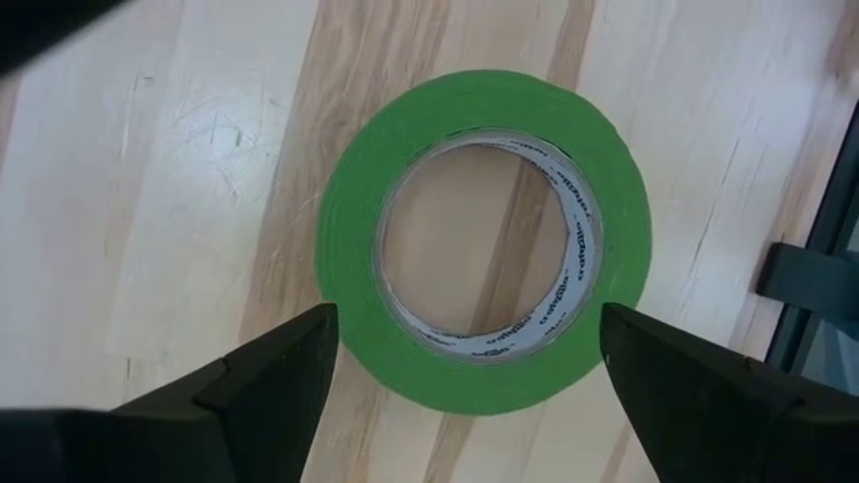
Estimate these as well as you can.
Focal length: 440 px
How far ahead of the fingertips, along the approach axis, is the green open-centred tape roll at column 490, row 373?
Close to 0.053 m.

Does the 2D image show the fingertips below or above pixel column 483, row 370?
In the 2D image, the fingertips are above pixel column 483, row 370.

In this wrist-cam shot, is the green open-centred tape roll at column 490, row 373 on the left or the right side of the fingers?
For the green open-centred tape roll at column 490, row 373, it's right.

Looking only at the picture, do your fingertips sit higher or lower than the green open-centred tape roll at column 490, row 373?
In the picture, the fingertips appear higher than the green open-centred tape roll at column 490, row 373.

